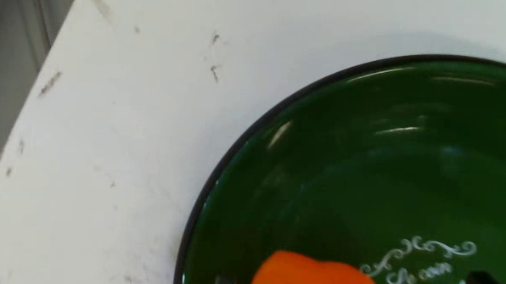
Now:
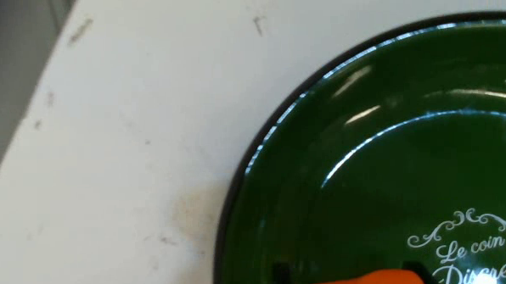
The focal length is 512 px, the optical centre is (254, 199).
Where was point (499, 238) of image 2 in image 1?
[446, 264]
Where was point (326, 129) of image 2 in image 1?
[277, 167]
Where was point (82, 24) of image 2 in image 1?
[52, 76]
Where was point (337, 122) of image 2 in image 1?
[284, 162]
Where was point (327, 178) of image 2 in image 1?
[281, 213]
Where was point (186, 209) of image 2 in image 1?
[150, 248]
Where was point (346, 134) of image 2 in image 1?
[295, 172]
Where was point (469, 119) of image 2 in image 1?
[409, 153]
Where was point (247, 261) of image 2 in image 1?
out of view
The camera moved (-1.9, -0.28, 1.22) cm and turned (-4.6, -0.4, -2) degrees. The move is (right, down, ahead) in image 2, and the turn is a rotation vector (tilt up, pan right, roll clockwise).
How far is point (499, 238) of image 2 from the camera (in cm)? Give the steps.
In image 1: (446, 264)
Lens distortion: small
Without the rotation = (446, 264) rotated by (4.6, 0.4, 2) degrees = (447, 229)
Shift in x = 447 − 499 = -52 px
Pixels from centre = 447 − 254 = 193 px
Depth = (focal length × move right − pixels from centre × move ahead) / shift = (512 × (-1.9) − 193 × 1.22) / (-52) = (-972.8 − 235.46) / (-52) = -1208.26 / (-52) = 23.2 cm
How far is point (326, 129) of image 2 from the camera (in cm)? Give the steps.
In image 1: (277, 167)
Lens distortion: small
Without the rotation = (277, 167) rotated by (4.6, 0.4, 2) degrees = (283, 126)
Shift in x = 283 − 326 = -43 px
Pixels from centre = 283 − 254 = 29 px
Depth = (focal length × move right − pixels from centre × move ahead) / shift = (512 × (-1.9) − 29 × 1.22) / (-43) = (-972.8 − 35.38) / (-43) = -1008.18 / (-43) = 23.4 cm
